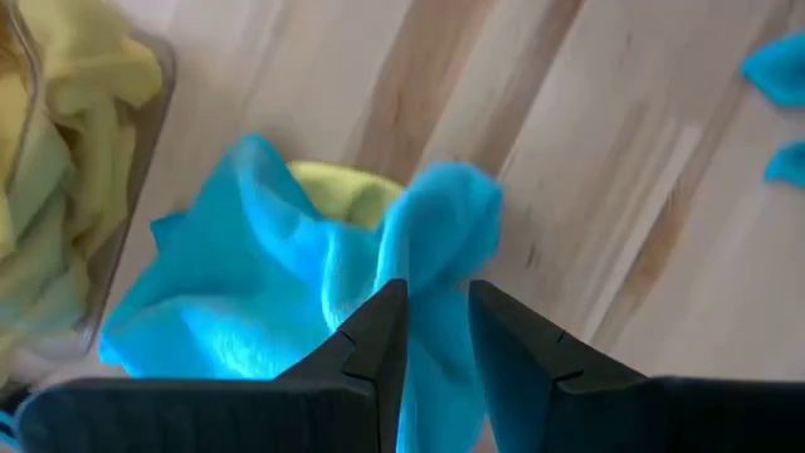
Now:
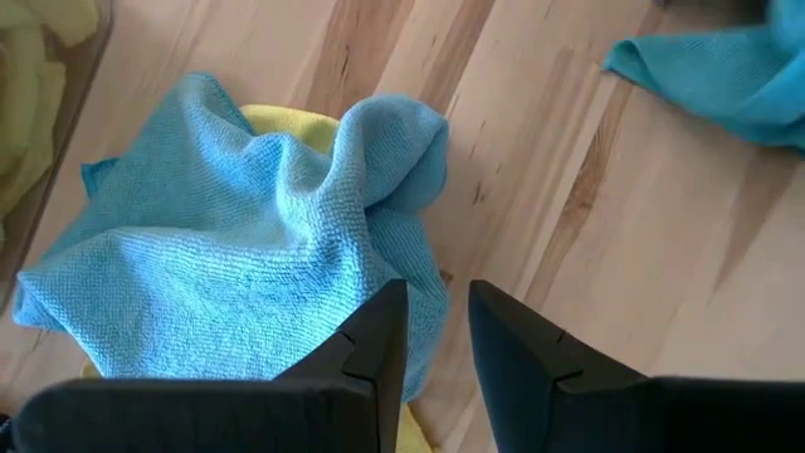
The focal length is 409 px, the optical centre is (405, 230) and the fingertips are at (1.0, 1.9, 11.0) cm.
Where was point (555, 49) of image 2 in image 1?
[627, 104]
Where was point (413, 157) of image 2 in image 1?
[462, 237]
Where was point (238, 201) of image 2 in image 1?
[289, 277]
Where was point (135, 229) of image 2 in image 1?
[197, 300]
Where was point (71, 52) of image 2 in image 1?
[139, 112]
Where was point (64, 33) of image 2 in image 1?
[132, 99]
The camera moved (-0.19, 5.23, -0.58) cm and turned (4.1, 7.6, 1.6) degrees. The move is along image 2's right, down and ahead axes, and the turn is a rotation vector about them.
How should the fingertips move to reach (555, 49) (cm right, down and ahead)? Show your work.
In image 1: (627, 104)
Lens distortion: small
Without the rotation = (627, 104) rotated by (-4.1, -7.6, -1.6) degrees = (555, 137)
Disparity in y = 137 − 49 = 88 px
Pixels from centre = 137 − 230 = -93 px
Depth = (focal length × move down − pixels from centre × move ahead) ÷ disparity = (409 × 5.23 − (-93) × (-0.58)) ÷ 88 = (2139.07 − 53.94) ÷ 88 = 2085.13 ÷ 88 = 23.7 cm
Right of the camera = (x − centre x) × depth ÷ focal length = (555 − 405) × 23.7 ÷ 409 = 8.7 cm
Down from the camera = (y − centre y) × depth ÷ focal length = (49 − 230) × 23.7 ÷ 409 = -10.5 cm
From the fingertips = (right, down, depth) − fingertips = (8.7, -10.5, 23.7) − (1.0, 1.9, 11.0) = (7.7, -12.4, 12.7) cm
Between the fingers? no
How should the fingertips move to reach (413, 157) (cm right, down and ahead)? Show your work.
In image 1: (462, 237)
Lens distortion: small
Without the rotation = (462, 237) rotated by (-4.1, -7.6, -1.6) degrees = (408, 265)
Disparity in y = 265 − 157 = 108 px
Pixels from centre = 265 − 230 = 35 px
Depth = (focal length × move down − pixels from centre × move ahead) ÷ disparity = (409 × 5.23 − 35 × (-0.58)) ÷ 108 = (2139.07 − (-20.3)) ÷ 108 = 2159.37 ÷ 108 = 20.0 cm
Right of the camera = (x − centre x) × depth ÷ focal length = (413 − 405) × 20.0 ÷ 409 = 0.4 cm
Down from the camera = (y − centre y) × depth ÷ focal length = (157 − 230) × 20.0 ÷ 409 = -3.6 cm
From the fingertips = (right, down, depth) − fingertips = (0.4, -3.6, 20.0) − (1.0, 1.9, 11.0) = (-0.6, -5.5, 9.0) cm
Between the fingers? no
